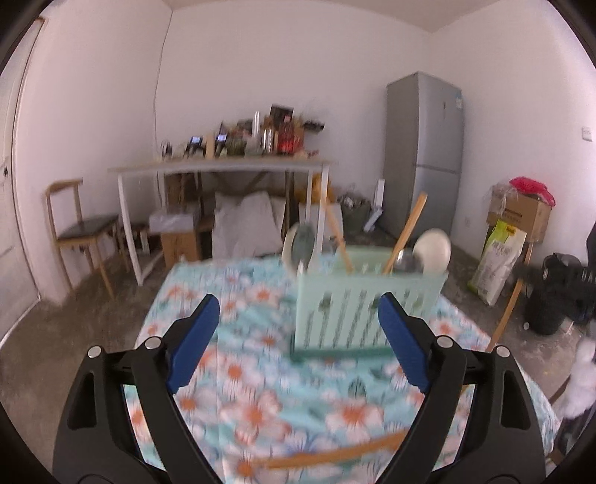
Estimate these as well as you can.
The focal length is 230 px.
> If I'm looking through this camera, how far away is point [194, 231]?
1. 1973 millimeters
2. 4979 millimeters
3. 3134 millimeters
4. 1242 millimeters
4
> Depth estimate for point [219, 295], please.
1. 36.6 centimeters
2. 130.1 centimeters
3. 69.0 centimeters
1
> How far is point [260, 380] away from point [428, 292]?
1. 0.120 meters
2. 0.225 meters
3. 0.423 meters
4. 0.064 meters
2
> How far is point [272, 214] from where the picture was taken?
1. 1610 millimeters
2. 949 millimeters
1
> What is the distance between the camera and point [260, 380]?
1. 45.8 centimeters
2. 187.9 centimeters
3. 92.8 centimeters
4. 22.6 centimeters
4
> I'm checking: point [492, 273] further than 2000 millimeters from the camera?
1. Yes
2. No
2
